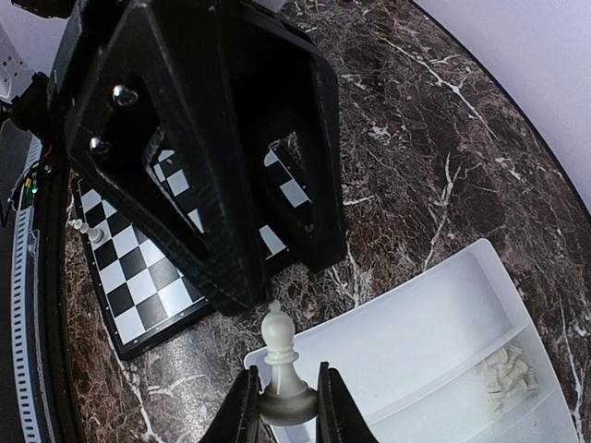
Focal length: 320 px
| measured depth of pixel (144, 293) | 31.4 cm |
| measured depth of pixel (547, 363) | 21.6 cm |
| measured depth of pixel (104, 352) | 30.6 cm |
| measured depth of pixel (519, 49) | 34.9 cm |
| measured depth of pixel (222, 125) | 6.6 cm |
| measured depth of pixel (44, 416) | 27.0 cm |
